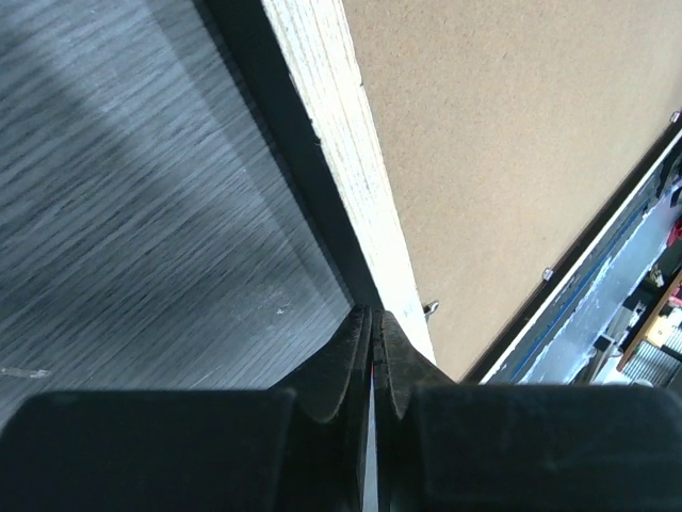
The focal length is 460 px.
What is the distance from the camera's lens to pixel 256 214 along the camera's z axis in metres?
0.120

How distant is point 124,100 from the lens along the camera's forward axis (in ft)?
0.281

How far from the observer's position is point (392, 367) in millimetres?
93

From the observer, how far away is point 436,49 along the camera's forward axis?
13.4cm

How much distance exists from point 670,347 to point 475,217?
389.3 centimetres

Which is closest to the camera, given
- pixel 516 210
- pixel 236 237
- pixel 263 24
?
pixel 263 24

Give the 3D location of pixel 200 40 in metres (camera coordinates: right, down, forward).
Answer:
(-0.026, -0.041, 0.089)

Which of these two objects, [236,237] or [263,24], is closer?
[263,24]

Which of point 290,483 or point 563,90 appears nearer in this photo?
point 290,483

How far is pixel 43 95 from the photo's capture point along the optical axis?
3.04 inches

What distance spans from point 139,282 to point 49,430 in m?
0.077

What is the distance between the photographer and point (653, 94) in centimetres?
31.1

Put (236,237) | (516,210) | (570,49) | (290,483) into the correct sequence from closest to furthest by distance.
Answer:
(290,483) < (236,237) < (570,49) < (516,210)

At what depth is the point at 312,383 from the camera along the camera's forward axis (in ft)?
0.278

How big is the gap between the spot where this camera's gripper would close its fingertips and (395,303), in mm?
17

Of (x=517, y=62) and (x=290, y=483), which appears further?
(x=517, y=62)

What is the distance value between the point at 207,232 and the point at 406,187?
0.073m

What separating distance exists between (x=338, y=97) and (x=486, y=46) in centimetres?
7.9

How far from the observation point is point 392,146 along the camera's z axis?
141 mm

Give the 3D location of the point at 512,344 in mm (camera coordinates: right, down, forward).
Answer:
(124, 64, 324)

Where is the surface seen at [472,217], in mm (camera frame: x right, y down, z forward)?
(59, -17, 203)

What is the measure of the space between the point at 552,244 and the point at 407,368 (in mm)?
260

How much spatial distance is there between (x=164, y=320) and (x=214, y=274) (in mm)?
16

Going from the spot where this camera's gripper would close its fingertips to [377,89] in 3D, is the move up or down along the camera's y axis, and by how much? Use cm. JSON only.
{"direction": "up", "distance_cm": 6.4}

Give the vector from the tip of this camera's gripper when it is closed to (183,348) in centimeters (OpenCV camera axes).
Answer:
(-5.1, 0.6, -2.3)

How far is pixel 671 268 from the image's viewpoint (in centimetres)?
309.2

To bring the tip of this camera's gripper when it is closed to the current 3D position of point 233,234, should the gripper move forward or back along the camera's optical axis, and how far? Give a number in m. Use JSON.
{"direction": "back", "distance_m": 0.031}
